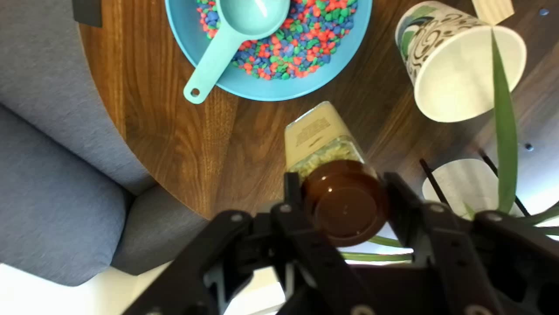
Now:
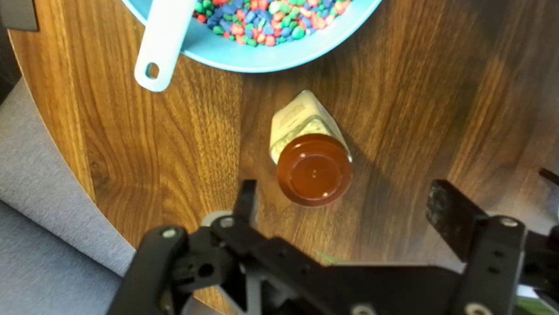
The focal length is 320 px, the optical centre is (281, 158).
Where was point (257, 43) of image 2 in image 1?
[259, 76]
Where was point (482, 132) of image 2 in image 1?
[390, 133]
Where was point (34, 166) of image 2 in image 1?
[9, 58]
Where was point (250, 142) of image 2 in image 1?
[242, 119]
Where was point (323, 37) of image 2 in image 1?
[300, 84]
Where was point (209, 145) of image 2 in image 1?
[213, 117]
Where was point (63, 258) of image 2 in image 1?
[42, 148]
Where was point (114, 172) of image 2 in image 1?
[142, 124]
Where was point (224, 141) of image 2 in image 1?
[224, 116]
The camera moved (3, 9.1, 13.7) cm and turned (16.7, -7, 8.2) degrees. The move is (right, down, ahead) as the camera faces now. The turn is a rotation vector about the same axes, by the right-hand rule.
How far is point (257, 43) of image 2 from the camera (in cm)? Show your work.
In image 1: (259, 76)
Lens distortion: small
With the camera's turn undone = (259, 76) rotated by (-16.7, 7, -8.2) degrees = (294, 172)
Shift in y = 172 - 43 = 129 px
Pixels from centre = 172 - 158 = 14 px
Depth = (focal length * move down - pixels from centre * move ahead) / shift = (320 * 9.1 - 14 * 13.7) / 129 = (2912 - 191.8) / 129 = 2720.2 / 129 = 21.1 cm
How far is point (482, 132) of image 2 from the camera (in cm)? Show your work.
In image 1: (390, 133)
Lens distortion: small
With the camera's turn undone = (390, 133) rotated by (-16.7, 7, -8.2) degrees = (439, 209)
Shift in y = 209 - 132 = 77 px
Pixels from centre = 209 - 158 = 51 px
Depth = (focal length * move down - pixels from centre * move ahead) / shift = (320 * 9.1 - 51 * 13.7) / 77 = (2912 - 698.7) / 77 = 2213.3 / 77 = 28.7 cm
